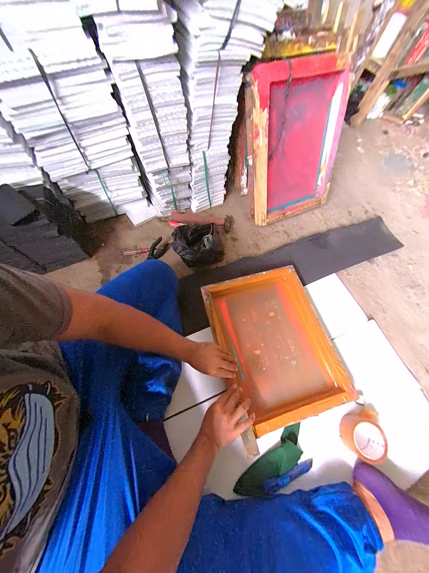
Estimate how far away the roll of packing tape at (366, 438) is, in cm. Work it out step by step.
Opposite edges: (364, 406), (364, 461)
Real size across the line of sight ~ 15.1 cm
Apparent size = 461 - 406 = 55 px
Focal length ~ 180 px
Distance = focal length * real size / apparent size = 180 * 15.1 / 55 = 49.4 cm
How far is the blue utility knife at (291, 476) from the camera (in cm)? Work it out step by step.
Opposite edges: (265, 490), (312, 464)
Real size across the line of sight ~ 14.3 cm
Apparent size = sqrt((312 - 265)**2 + (490 - 464)**2) = 54 px
Distance = focal length * real size / apparent size = 180 * 14.3 / 54 = 47.7 cm
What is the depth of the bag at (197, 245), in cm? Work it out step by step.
Opposite edges: (170, 245), (223, 245)
Real size across the line of sight ~ 20.3 cm
Apparent size = 223 - 170 = 53 px
Distance = focal length * real size / apparent size = 180 * 20.3 / 53 = 68.9 cm
